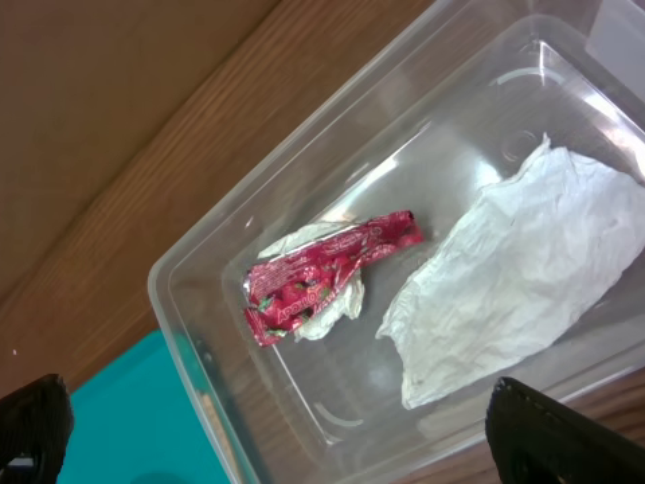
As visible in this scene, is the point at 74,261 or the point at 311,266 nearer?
the point at 311,266

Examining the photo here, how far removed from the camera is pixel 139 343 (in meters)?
0.43

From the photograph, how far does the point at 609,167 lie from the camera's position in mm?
276

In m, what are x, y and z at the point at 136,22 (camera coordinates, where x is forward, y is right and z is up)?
(0.335, -0.150, 0.177)

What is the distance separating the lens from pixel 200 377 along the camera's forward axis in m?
0.39

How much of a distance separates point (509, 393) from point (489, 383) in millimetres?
218

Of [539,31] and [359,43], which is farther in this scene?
[359,43]

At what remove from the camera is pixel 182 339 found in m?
0.30

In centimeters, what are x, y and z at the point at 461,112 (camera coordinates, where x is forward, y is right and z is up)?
(31.8, 9.7, 9.1)

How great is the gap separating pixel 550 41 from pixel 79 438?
22.99 inches

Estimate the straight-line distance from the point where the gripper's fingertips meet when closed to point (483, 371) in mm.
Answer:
216

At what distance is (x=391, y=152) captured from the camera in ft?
1.11

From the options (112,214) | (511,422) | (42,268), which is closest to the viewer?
(511,422)

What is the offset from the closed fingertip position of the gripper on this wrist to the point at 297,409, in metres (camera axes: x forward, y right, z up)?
(0.265, -0.011, -0.104)

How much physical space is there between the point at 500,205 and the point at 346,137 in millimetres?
112

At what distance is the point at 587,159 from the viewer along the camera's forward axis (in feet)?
0.91

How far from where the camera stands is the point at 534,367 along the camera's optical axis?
27.6cm

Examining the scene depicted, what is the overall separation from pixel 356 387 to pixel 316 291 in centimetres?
8.6

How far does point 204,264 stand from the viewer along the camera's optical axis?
1.084 ft

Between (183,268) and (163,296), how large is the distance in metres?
0.03

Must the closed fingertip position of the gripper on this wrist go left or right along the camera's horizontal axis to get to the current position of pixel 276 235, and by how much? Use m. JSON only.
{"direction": "left", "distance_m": 0.030}

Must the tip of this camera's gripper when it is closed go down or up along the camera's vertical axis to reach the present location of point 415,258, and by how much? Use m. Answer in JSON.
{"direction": "up", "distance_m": 0.022}

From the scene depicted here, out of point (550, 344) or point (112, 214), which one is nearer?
point (550, 344)

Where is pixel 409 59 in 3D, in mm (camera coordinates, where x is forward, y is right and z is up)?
(262, 50, 107)

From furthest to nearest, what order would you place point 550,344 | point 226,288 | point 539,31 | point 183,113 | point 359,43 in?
point 183,113, point 226,288, point 359,43, point 539,31, point 550,344

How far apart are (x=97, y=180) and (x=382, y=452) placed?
398 millimetres

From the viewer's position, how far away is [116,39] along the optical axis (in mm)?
337
